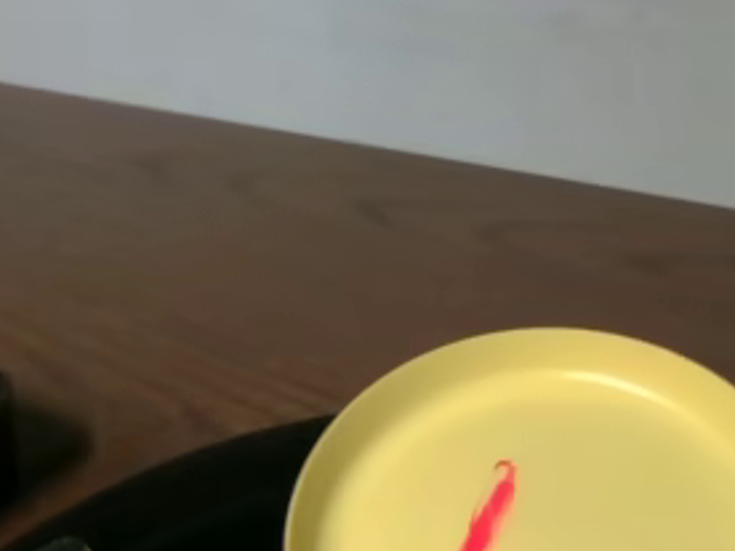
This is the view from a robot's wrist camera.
In the real scene, the point at column 395, row 496 and the point at column 432, row 46 are separated by 0.403 metres, point to point.
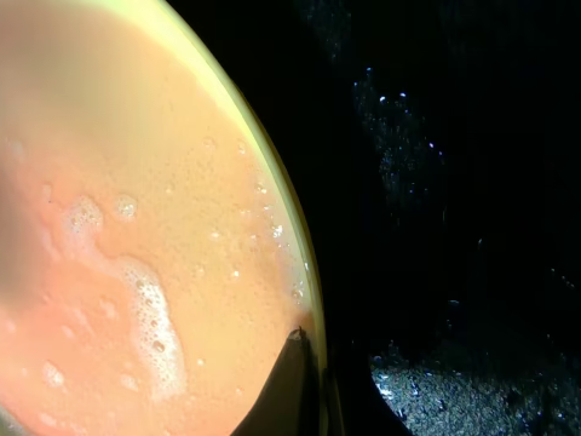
In the real scene, the point at column 32, row 340 and the point at column 12, row 350 are separated by 0.013 metres, point to point.
